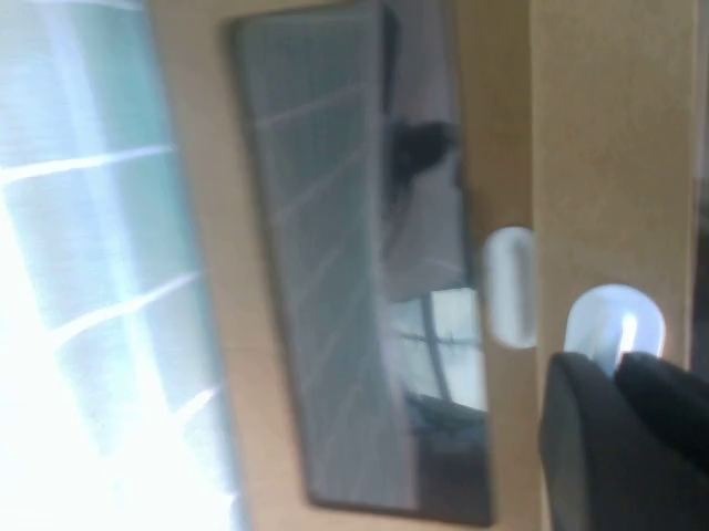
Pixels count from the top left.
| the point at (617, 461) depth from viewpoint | 0.075 meters |
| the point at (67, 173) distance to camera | 0.212 meters |
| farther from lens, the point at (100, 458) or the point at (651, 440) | The point at (100, 458) |
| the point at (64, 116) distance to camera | 0.212 meters |
